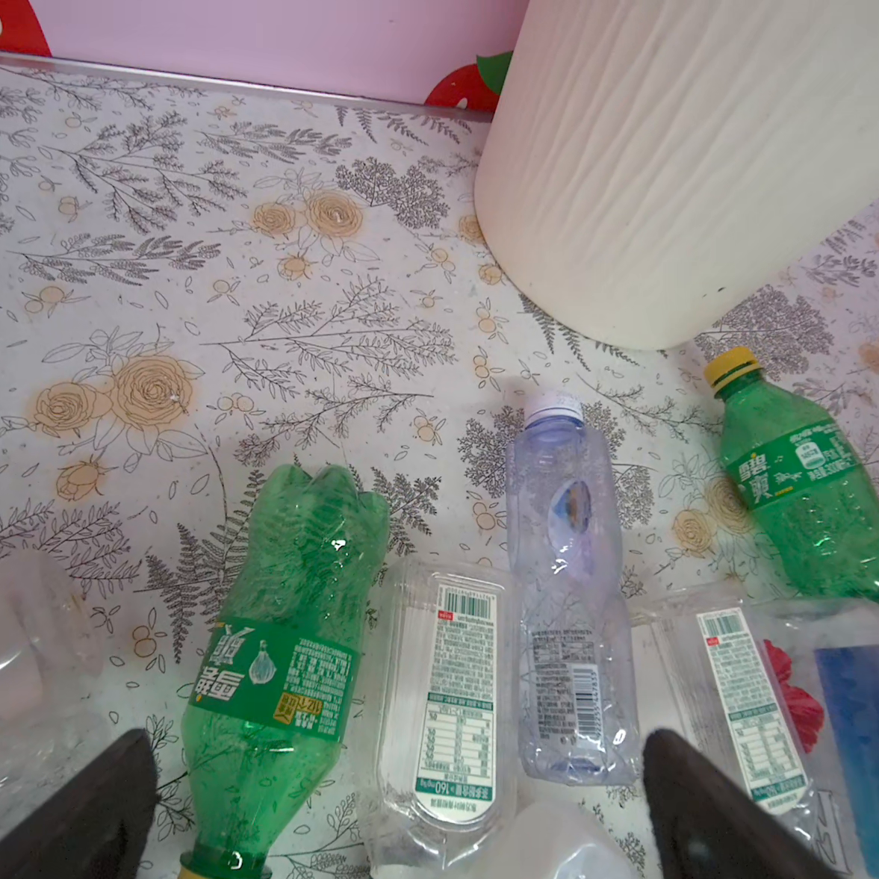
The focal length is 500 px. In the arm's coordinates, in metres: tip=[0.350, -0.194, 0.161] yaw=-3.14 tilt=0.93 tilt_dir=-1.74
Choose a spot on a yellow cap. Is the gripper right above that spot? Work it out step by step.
Yellow cap: at (735, 362)
Going straight down, the gripper lands at: (335, 745)
Offset right in the image ≈ 0.256 m
Offset up in the image ≈ 0.208 m
Image right, in the arm's axes = (cos(yaw), sin(yaw)) = (cos(-3.14), sin(-3.14)) = (-1.000, -0.002)
Image up, in the arm's axes = (-sin(yaw), cos(yaw)) = (0.002, -1.000)
Move = offset right × image right + offset up × image up = 0.256 × (-1.000, -0.002) + 0.208 × (0.002, -1.000) = (-0.256, -0.209) m
New position = tip + move = (0.350, -0.194) + (-0.256, -0.209) = (0.094, -0.403) m
Length of the move = √((-0.256)² + (-0.209)²) = 0.330 m
Lined up (within 0.02 m)? 0.330 ≥ 0.02, so no
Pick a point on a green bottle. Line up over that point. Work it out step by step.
Green bottle: at (267, 711)
Going straight down, the gripper lands at: (335, 745)
Offset right in the image ≈ -0.025 m
Offset up in the image ≈ 0.010 m
Image right, in the arm's axes = (cos(yaw), sin(yaw)) = (cos(-3.14), sin(-3.14)) = (-1.000, -0.002)
Image up, in the arm's axes = (-sin(yaw), cos(yaw)) = (0.002, -1.000)
Move = offset right × image right + offset up × image up = -0.025 × (-1.000, -0.002) + 0.010 × (0.002, -1.000) = (0.025, -0.010) m
New position = tip + move = (0.350, -0.194) + (0.025, -0.010) = (0.375, -0.204) m
Length of the move = √(0.025² + (-0.010)²) = 0.027 m
Lined up already (within 0.02 m)? 0.027 ≥ 0.02, so no
